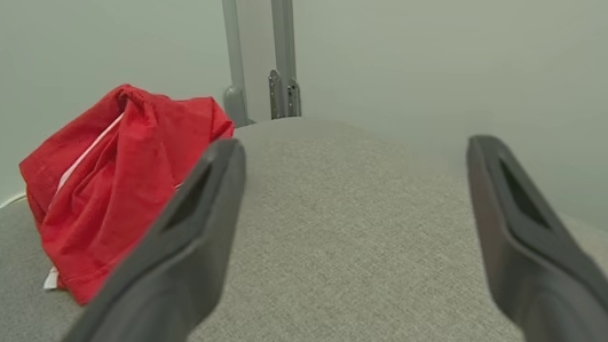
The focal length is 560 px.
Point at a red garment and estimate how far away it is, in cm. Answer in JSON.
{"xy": [103, 181], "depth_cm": 36.9}
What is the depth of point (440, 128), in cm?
83.7
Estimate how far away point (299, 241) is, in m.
0.399
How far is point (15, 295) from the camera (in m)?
0.363
